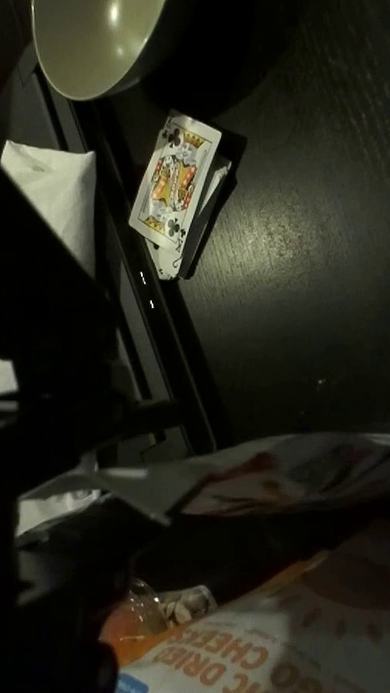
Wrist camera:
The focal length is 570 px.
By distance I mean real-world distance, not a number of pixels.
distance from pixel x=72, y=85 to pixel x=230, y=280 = 0.185 meters
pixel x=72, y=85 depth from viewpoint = 0.413 meters
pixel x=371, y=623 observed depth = 0.211 meters
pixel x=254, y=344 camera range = 0.360 meters
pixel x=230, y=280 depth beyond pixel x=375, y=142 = 0.077 meters
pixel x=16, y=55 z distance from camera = 0.577 meters
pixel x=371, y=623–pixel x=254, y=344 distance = 0.185 meters
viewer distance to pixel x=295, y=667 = 0.193 meters
